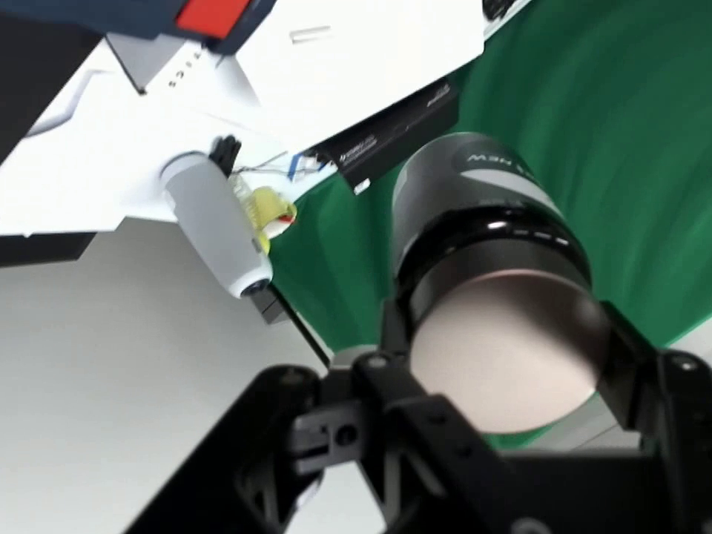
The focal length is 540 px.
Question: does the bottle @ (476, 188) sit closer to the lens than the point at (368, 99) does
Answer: Yes.

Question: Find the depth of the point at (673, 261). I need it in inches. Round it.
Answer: 37 in.

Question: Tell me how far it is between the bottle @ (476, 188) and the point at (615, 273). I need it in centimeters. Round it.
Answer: 96 cm.

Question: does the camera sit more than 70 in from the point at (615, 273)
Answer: No.

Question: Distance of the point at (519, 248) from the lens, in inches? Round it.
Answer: 6 in.

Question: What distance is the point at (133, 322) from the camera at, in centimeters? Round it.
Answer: 171 cm.

